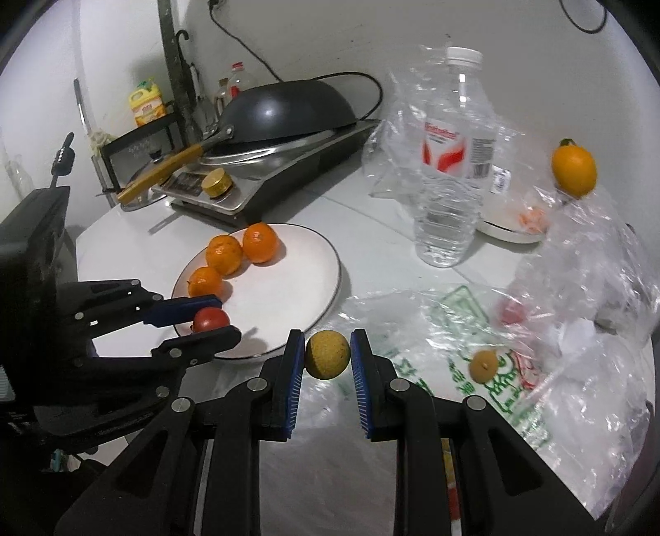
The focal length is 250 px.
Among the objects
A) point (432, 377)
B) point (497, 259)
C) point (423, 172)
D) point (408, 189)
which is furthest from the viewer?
point (408, 189)

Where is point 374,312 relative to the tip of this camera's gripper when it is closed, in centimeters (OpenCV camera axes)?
(3.4, -0.5, 5.0)

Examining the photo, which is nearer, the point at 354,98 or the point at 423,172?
the point at 423,172

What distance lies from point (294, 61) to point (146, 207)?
0.555 metres

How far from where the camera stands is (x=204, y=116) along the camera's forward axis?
80.9 centimetres

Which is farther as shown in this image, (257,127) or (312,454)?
(257,127)

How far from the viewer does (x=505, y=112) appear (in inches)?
13.07

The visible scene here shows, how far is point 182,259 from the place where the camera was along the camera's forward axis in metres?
0.324

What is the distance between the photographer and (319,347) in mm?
112

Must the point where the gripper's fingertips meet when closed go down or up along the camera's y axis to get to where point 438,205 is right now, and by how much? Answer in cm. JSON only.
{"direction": "up", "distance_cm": 9.7}

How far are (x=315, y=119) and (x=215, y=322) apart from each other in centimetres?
38.1

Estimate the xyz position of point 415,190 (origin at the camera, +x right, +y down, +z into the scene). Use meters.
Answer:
(0.124, -0.111, 0.328)

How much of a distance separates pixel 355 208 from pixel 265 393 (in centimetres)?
32.4

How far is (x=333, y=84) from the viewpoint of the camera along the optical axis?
514mm

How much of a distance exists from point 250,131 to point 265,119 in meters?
0.033

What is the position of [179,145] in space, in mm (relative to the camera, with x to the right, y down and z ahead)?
(-680, -575, 928)

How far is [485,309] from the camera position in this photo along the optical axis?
0.187m

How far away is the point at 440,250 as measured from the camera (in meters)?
0.248

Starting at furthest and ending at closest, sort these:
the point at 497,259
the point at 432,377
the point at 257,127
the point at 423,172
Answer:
the point at 257,127, the point at 497,259, the point at 423,172, the point at 432,377

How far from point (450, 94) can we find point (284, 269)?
24.0 centimetres

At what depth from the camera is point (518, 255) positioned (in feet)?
0.853

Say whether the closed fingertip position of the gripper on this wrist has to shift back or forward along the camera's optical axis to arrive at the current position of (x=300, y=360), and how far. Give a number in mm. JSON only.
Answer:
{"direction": "back", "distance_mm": 30}

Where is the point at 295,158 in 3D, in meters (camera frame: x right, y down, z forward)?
(-0.044, -0.156, 0.330)

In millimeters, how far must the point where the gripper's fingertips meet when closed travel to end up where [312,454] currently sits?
95

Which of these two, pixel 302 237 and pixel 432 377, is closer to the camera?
pixel 432 377

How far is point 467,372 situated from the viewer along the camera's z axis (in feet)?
0.563

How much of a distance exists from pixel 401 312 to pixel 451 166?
0.432 feet
